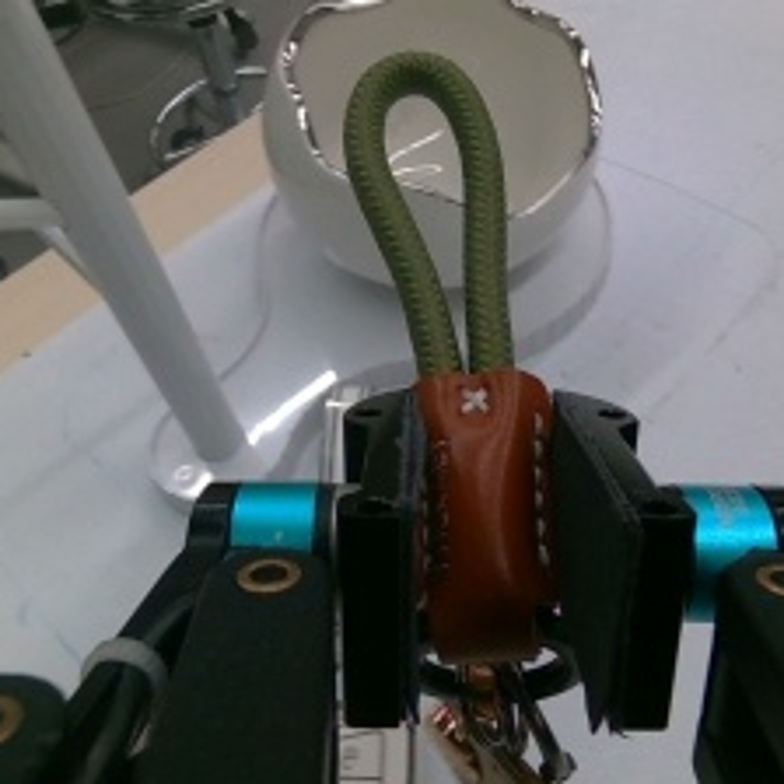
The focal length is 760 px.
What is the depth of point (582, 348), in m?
0.325
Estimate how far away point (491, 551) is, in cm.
9.0
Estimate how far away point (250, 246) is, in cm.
37.8
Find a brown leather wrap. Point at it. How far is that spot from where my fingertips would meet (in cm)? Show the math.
Where the fingertips would meet: at (474, 470), depth ≈ 11.4 cm
Brown leather wrap: at (484, 411), depth ≈ 9.7 cm
Forward = object depth - fingertip depth = 9.7 - 11.4 = -1.7 cm
Right of the fingertips ≈ 0.0 cm
Down from the fingertips ≈ -0.9 cm
Total distance = sqrt(forward^2 + right^2 + down^2) = sqrt((-1.7)^2 + 0.0^2 + (-0.9)^2) = 1.9 cm
